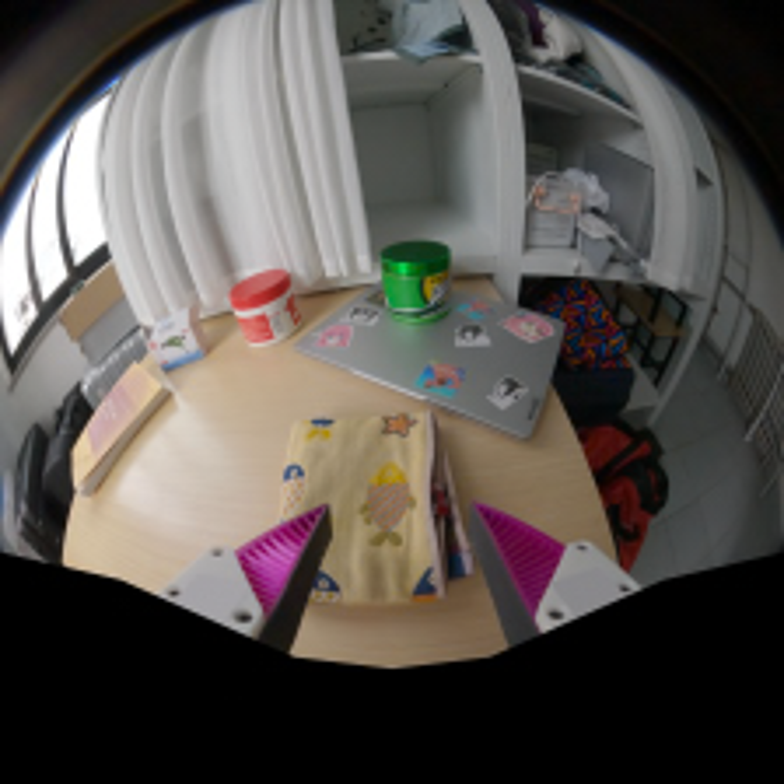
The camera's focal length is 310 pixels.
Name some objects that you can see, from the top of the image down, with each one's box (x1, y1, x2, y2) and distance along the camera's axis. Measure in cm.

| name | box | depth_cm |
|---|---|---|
| green jar | [382, 242, 452, 322] | 34.5 |
| red and white container | [228, 270, 301, 346] | 38.6 |
| colorful patterned bag | [528, 280, 630, 371] | 63.1 |
| silver laptop | [298, 287, 564, 438] | 32.8 |
| small white box | [147, 304, 206, 371] | 40.7 |
| yellow folded cloth | [280, 410, 472, 606] | 23.8 |
| red bag | [578, 420, 668, 570] | 76.1 |

